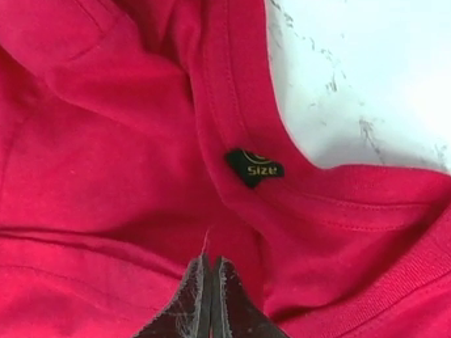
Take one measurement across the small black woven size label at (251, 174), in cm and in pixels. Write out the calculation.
Real size ≈ 1.3 cm
Endpoints: (247, 186), (258, 156)
Size in the image = √((258 − 247)² + (186 − 156)²) = 32 px
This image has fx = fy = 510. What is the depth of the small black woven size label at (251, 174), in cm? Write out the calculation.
Distance = focal length × real size / size in the image = 510 × 1.3 / 32 = 20.7 cm
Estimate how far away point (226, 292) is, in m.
0.116
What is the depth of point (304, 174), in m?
0.193
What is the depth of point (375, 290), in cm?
18.8
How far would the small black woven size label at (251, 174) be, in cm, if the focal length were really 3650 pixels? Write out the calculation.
Distance = focal length × real size / size in the image = 3650 × 1.3 / 32 = 148.3 cm
